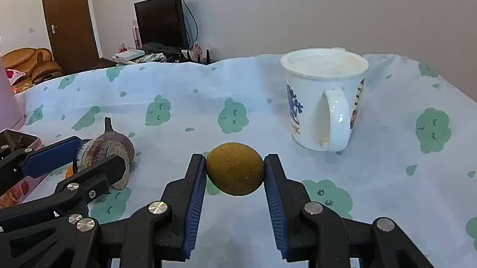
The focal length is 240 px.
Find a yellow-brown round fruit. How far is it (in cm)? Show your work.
Position in the image: (235, 168)
Endpoints: (235, 142), (235, 196)
Apparent span = 196 − 142 = 54 px
True span ≈ 2.6 cm
Distance = focal length × true span / apparent span = 240 × 2.6 / 54 = 11.6 cm
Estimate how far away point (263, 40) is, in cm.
143.4
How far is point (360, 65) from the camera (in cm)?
22.9
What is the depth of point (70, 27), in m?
3.472
